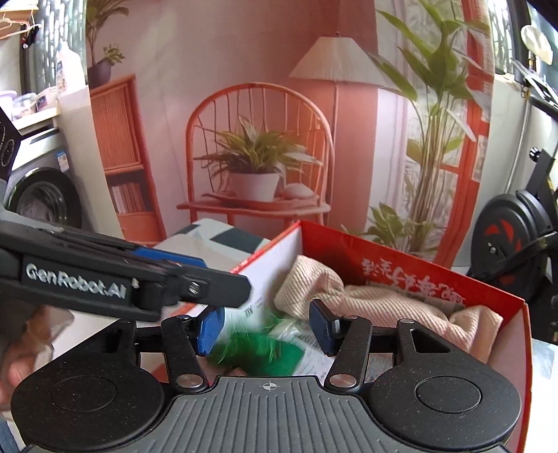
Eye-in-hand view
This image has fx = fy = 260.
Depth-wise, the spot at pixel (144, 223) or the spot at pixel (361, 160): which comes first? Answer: spot at pixel (361, 160)
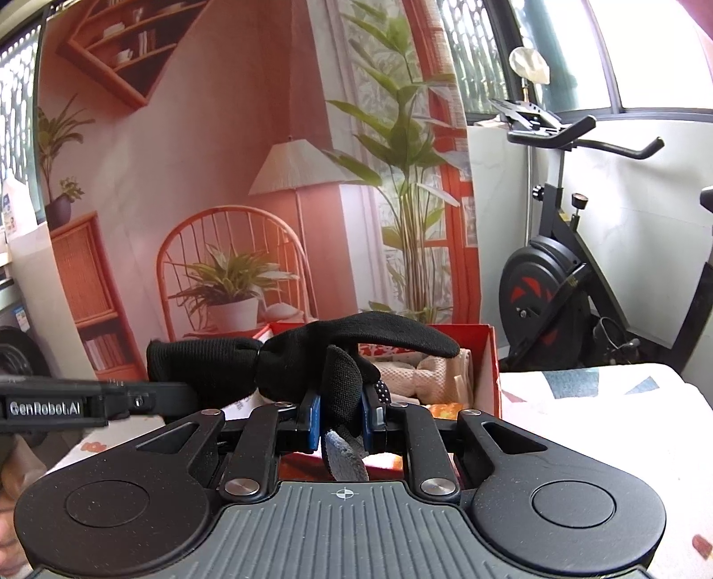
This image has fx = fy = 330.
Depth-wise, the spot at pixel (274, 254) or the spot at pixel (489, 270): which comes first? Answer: spot at pixel (274, 254)
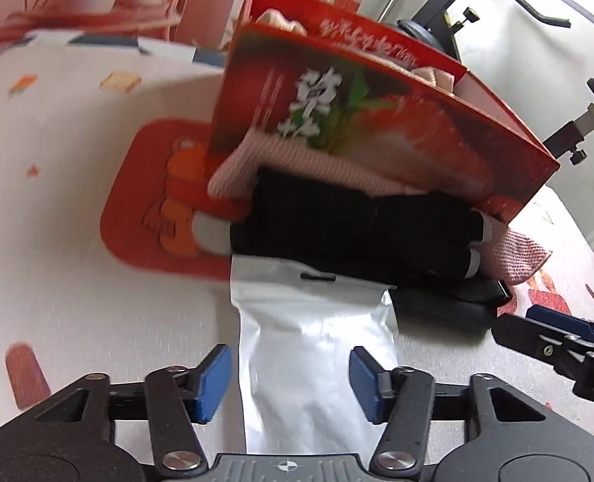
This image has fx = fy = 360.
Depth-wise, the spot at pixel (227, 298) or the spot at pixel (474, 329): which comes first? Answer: spot at pixel (227, 298)
